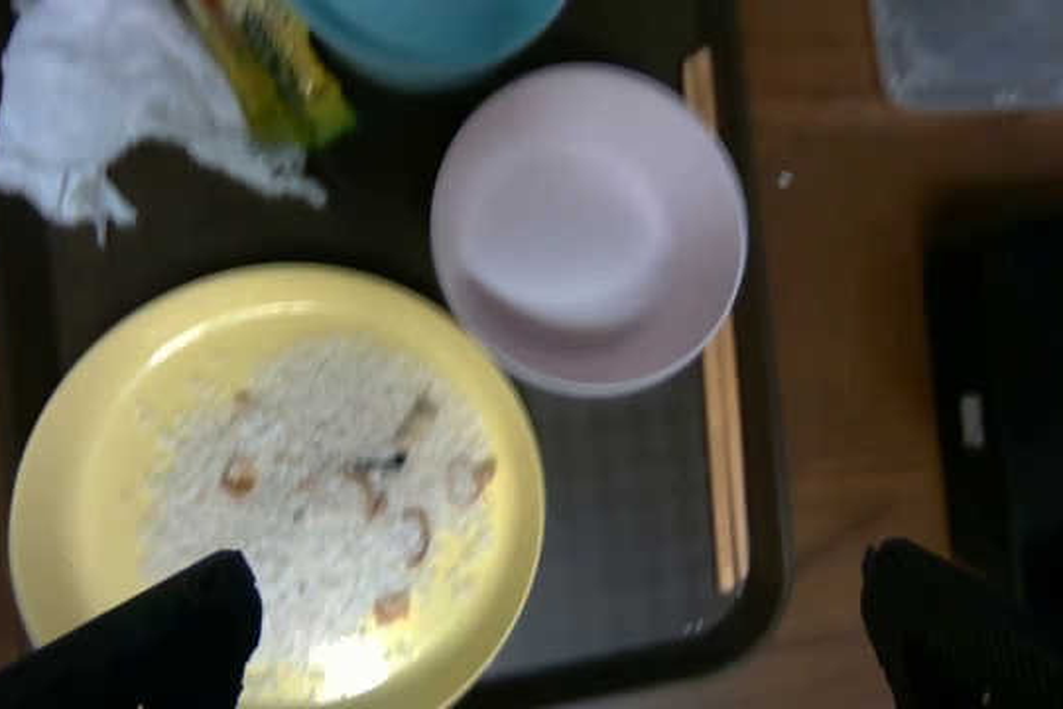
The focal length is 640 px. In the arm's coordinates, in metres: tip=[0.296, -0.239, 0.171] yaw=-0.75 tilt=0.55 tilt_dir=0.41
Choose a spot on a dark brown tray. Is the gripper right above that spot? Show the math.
Dark brown tray: pixel (648, 611)
Going straight down, the gripper lands at: (449, 455)
Offset right in the picture ≈ 0.089 m
Offset up in the picture ≈ -0.071 m
Picture right, in the arm's axes = (cos(yaw), sin(yaw)) = (cos(-0.75), sin(-0.75)) = (0.732, -0.682)
Picture up, in the arm's axes = (-sin(yaw), cos(yaw)) = (0.682, 0.732)
Move = offset right × picture right + offset up × picture up = 0.089 × (0.732, -0.682) + (-0.071) × (0.682, 0.732) = (0.017, -0.113) m
Target = tip + move = (0.296, -0.239) + (0.017, -0.113) = (0.313, -0.352) m
Length of the move = √(0.017² + (-0.113)²) = 0.114 m
Lined up (within 0.02 m)? 0.114 ≥ 0.02, so no
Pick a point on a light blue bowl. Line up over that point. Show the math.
Light blue bowl: pixel (424, 46)
Going straight down, the gripper lands at: (449, 455)
Offset right in the picture ≈ -0.012 m
Offset up in the picture ≈ 0.169 m
Picture right, in the arm's axes = (cos(yaw), sin(yaw)) = (cos(-0.75), sin(-0.75)) = (0.732, -0.682)
Picture up, in the arm's axes = (-sin(yaw), cos(yaw)) = (0.682, 0.732)
Move = offset right × picture right + offset up × picture up = -0.012 × (0.732, -0.682) + 0.169 × (0.682, 0.732) = (0.106, 0.132) m
Target = tip + move = (0.296, -0.239) + (0.106, 0.132) = (0.402, -0.107) m
Length of the move = √(0.106² + 0.132²) = 0.169 m
Lined up before the move (within 0.02 m)? 0.169 ≥ 0.02, so no
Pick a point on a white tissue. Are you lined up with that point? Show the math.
White tissue: pixel (115, 81)
Going straight down, the gripper lands at: (449, 455)
Offset right in the picture ≈ -0.119 m
Offset up in the picture ≈ 0.134 m
Picture right, in the arm's axes = (cos(yaw), sin(yaw)) = (cos(-0.75), sin(-0.75)) = (0.732, -0.682)
Picture up, in the arm's axes = (-sin(yaw), cos(yaw)) = (0.682, 0.732)
Move = offset right × picture right + offset up × picture up = -0.119 × (0.732, -0.682) + 0.134 × (0.682, 0.732) = (0.004, 0.179) m
Target = tip + move = (0.296, -0.239) + (0.004, 0.179) = (0.300, -0.060) m
Length of the move = √(0.004² + 0.179²) = 0.179 m
Lined up (within 0.02 m)? 0.179 ≥ 0.02, so no
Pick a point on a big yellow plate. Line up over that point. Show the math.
Big yellow plate: pixel (187, 345)
Going straight down, the gripper lands at: (449, 455)
Offset right in the picture ≈ -0.099 m
Offset up in the picture ≈ 0.043 m
Picture right, in the arm's axes = (cos(yaw), sin(yaw)) = (cos(-0.75), sin(-0.75)) = (0.732, -0.682)
Picture up, in the arm's axes = (-sin(yaw), cos(yaw)) = (0.682, 0.732)
Move = offset right × picture right + offset up × picture up = -0.099 × (0.732, -0.682) + 0.043 × (0.682, 0.732) = (-0.043, 0.099) m
Target = tip + move = (0.296, -0.239) + (-0.043, 0.099) = (0.253, -0.140) m
Length of the move = √((-0.043)² + 0.099²) = 0.108 m
Lined up before the move (within 0.02 m)? 0.108 ≥ 0.02, so no
